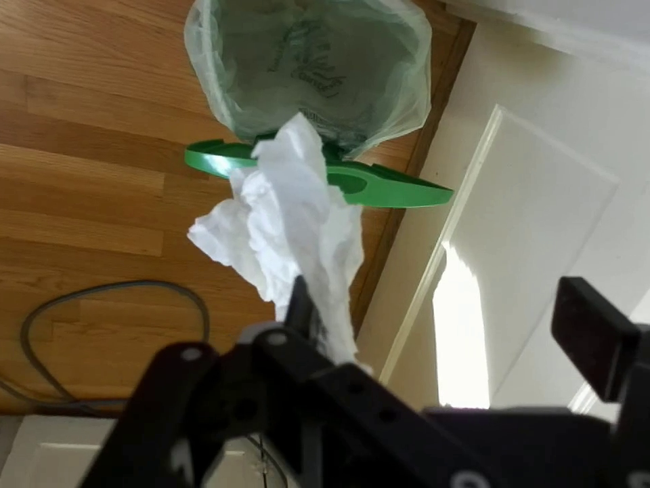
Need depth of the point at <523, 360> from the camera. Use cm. about 64.1 centimeters
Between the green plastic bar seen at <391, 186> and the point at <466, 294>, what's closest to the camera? the green plastic bar seen at <391, 186>
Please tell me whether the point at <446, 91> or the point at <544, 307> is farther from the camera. the point at <446, 91>
